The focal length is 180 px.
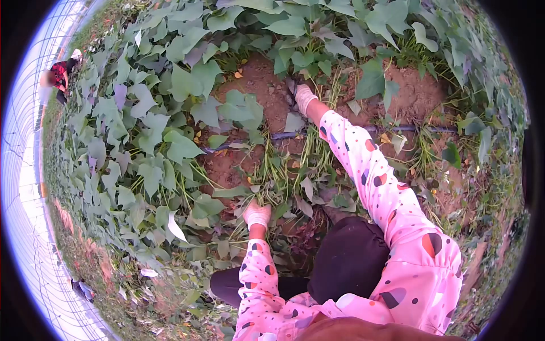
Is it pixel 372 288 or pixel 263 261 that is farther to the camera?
pixel 263 261

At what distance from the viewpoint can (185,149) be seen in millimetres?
368

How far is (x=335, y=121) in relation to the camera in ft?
1.266

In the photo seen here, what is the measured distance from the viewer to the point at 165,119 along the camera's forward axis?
33.2 cm

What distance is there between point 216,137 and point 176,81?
25.1 centimetres

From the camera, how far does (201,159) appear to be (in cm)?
65.8

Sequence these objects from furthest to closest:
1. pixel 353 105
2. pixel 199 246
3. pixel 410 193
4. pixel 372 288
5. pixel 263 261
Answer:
pixel 199 246 > pixel 353 105 > pixel 263 261 > pixel 410 193 > pixel 372 288

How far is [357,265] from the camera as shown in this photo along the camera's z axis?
0.511 ft

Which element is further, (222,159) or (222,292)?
(222,159)

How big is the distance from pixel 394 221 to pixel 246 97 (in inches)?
15.87

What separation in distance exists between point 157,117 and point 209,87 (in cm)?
14.4

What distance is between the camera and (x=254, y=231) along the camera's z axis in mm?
513

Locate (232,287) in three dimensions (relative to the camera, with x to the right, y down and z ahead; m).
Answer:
(-0.126, 0.409, 0.492)

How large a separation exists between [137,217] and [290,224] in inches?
21.07

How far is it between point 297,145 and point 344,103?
0.224 metres

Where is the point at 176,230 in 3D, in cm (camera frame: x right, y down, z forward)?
(-26.9, 18.0, 43.5)

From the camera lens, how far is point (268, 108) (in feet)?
1.904

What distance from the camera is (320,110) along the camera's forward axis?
0.417 meters

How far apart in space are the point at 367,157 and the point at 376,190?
0.285 feet

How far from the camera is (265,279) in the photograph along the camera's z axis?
398 mm

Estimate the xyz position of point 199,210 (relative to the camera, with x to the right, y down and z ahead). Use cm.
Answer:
(-21.1, 12.6, 48.9)

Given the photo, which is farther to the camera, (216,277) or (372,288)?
(216,277)

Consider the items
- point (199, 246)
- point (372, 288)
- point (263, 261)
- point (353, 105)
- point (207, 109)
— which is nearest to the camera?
point (372, 288)
